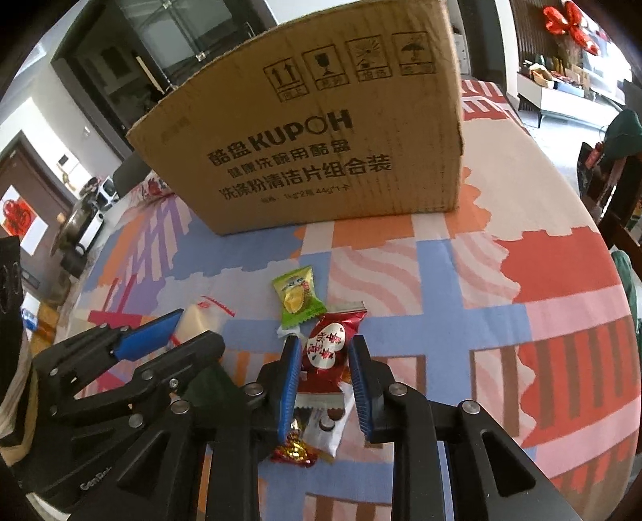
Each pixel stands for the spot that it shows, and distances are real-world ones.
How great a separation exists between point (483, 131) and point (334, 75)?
0.220m

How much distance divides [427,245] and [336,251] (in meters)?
0.067

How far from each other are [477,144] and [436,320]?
7.89 inches

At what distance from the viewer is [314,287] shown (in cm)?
17.3

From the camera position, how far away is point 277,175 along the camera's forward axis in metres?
0.161

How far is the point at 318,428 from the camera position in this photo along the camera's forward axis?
0.372 ft

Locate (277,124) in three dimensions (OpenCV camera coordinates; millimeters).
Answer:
(-27, -88, 122)

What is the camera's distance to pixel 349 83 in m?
0.094

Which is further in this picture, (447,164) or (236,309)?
(236,309)

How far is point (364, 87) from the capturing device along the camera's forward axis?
3.72 inches

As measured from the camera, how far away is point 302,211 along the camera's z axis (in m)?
0.193

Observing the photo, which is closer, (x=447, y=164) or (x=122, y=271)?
(x=447, y=164)

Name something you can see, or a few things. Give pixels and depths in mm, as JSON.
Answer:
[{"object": "gold-red candy", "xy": [292, 448], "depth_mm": 104}, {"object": "green candy packet", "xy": [298, 294], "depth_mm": 159}, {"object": "white packet", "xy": [323, 435], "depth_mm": 111}, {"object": "red snack packet", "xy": [327, 348], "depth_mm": 113}]

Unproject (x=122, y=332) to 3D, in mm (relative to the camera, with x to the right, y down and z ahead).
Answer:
(-127, 35, 113)

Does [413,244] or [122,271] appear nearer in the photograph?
[413,244]

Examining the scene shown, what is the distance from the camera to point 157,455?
46 mm

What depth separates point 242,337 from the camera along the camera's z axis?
0.565 ft

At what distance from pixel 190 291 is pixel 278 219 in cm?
11.5
